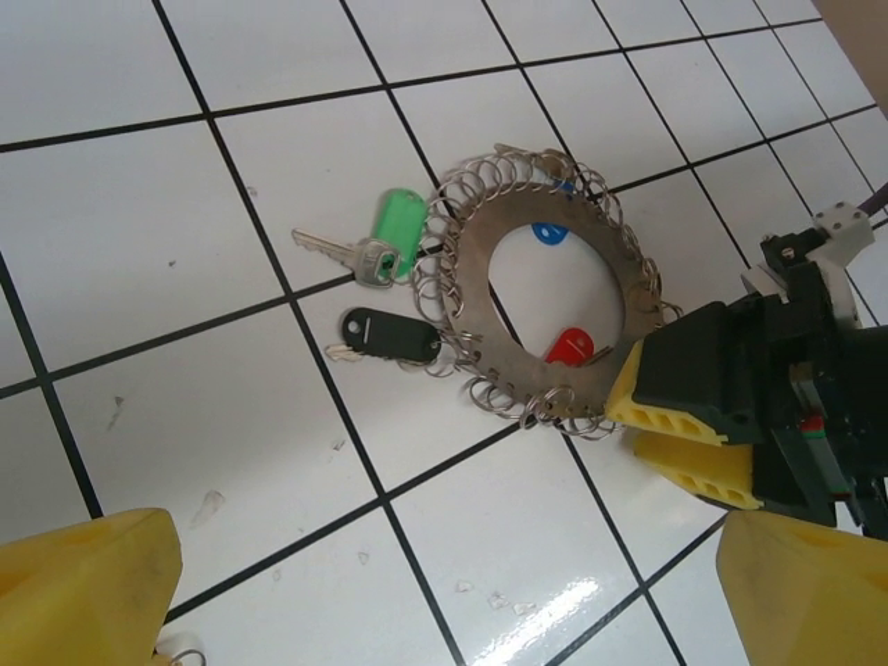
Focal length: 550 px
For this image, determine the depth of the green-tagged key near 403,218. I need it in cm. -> 27.9
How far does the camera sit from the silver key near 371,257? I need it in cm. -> 26.9
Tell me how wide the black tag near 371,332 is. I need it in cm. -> 2.1
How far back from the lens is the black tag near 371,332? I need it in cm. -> 25.5
